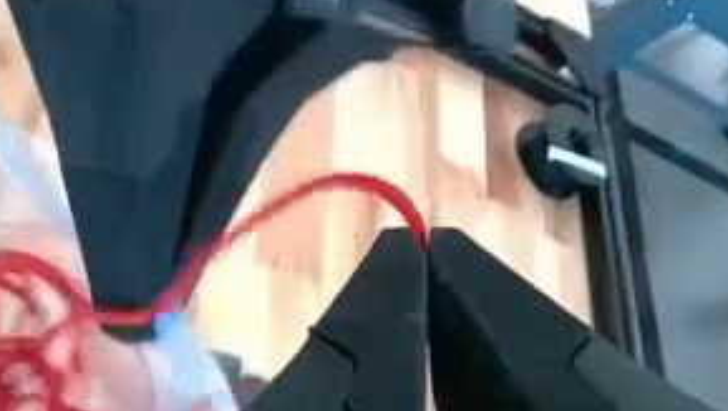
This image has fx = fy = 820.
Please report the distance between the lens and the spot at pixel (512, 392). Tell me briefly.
Maybe 69 mm.

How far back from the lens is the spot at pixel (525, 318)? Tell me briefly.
Around 80 mm.

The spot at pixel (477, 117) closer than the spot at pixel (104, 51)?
no

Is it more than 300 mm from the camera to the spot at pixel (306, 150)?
yes

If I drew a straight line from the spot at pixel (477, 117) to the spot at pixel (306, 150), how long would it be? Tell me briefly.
Looks like 165 mm.

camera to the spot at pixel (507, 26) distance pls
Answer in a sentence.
Its depth is about 209 mm.

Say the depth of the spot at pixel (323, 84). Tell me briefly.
173 mm or so.

